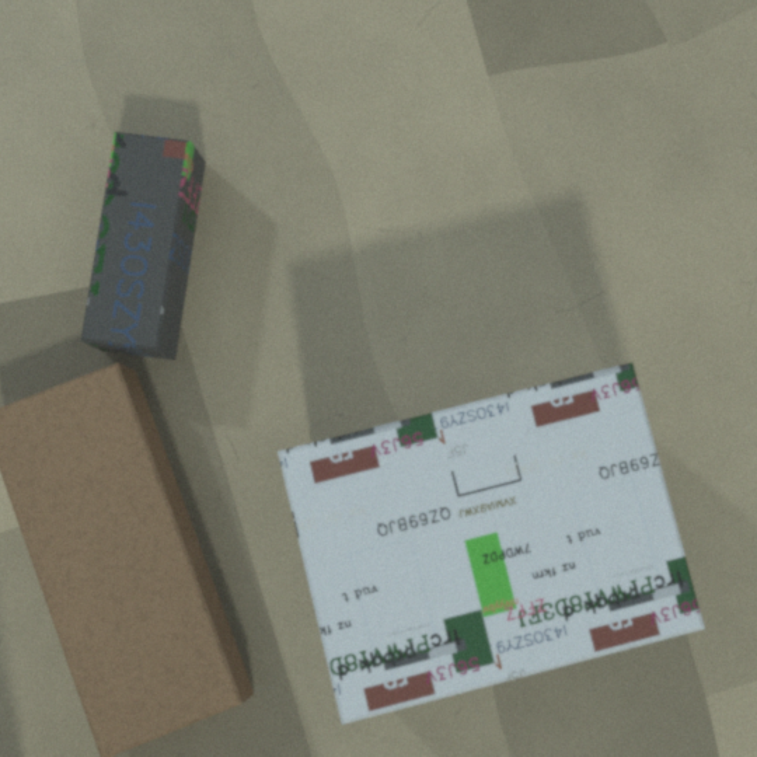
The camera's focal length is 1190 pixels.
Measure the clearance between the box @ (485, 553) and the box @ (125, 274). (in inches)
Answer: 2.0
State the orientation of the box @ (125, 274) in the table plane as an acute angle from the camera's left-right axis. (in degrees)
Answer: 83
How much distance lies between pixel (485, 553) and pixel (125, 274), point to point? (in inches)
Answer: 5.1
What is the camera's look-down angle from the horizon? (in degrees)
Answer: 82
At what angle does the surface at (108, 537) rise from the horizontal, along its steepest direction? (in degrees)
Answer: 0
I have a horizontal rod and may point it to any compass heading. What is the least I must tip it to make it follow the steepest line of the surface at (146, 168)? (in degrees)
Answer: 0
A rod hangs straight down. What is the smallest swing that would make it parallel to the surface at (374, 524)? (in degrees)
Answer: 90
